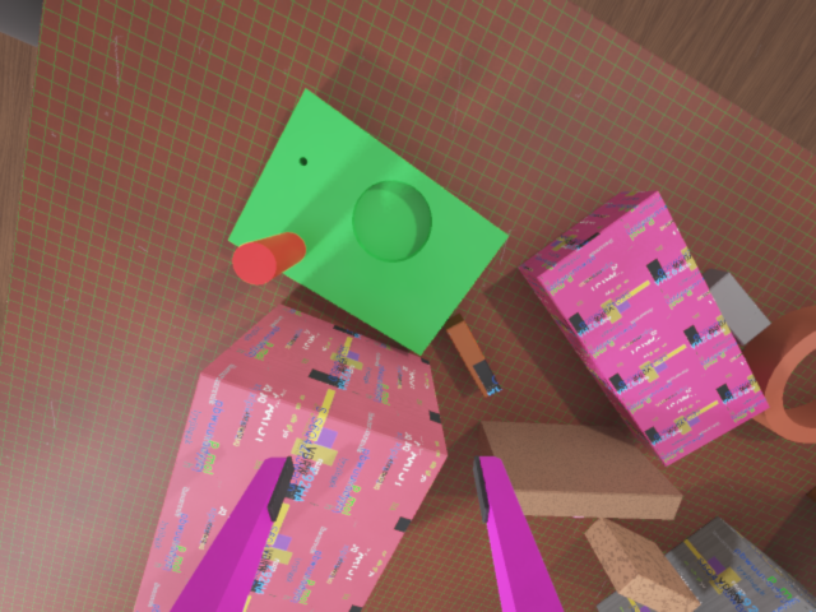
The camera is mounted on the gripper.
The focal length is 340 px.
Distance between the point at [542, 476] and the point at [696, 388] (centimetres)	12.0
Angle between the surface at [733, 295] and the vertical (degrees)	90
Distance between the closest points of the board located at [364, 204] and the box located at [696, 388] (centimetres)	2.4
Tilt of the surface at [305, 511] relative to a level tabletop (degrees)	0
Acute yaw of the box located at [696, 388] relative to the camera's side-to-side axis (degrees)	52
